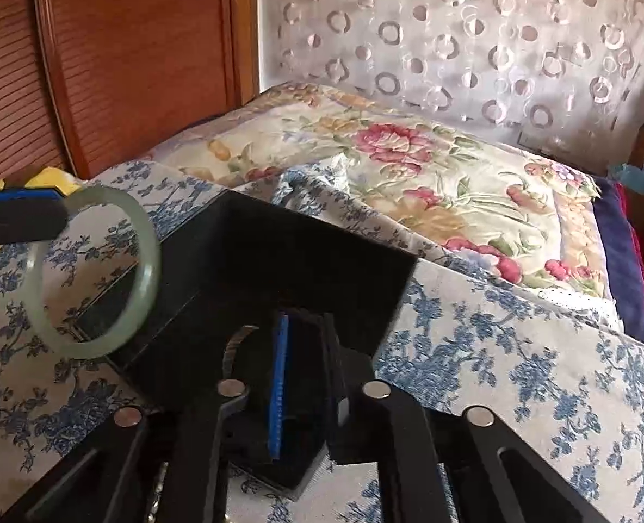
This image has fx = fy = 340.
How far into the scene is the surface at (286, 71), counting from the camera?
197.3 cm
Check whether the surface at (507, 1) lies at a greater depth than the black box @ (304, 255).
Yes
Tell me the distance between the camera and the surface at (63, 431).
13.5 cm
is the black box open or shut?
the black box is open at the top.
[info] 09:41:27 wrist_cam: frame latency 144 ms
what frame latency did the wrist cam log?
the log shows a frame latency of 144 ms.
How much distance separates the camera from the surface at (440, 71)?
159.1 cm
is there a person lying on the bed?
no, nobody's there
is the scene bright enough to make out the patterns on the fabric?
yes, it's well lit and the floral patterns show up clearly.
